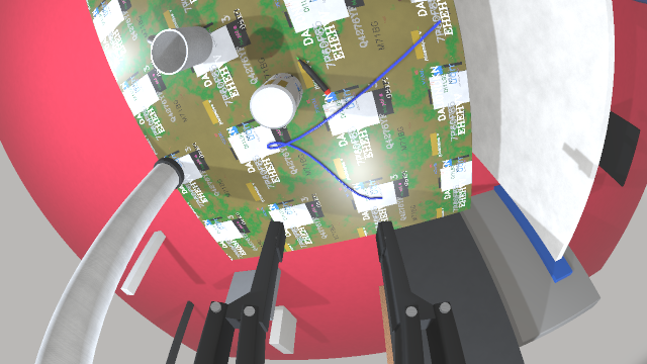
what is distance of the can at x=276, y=101 to the camera 36.8 centimeters
what is distance of pixel x=370, y=91 to the camera 46.1 centimeters
what is distance of the mug at x=174, y=49 to the camera 38.9 centimeters
what is distance of pixel x=534, y=11 to the camera 27.3 centimeters
what is distance of the marker at x=314, y=77 to the camera 43.8 centimeters
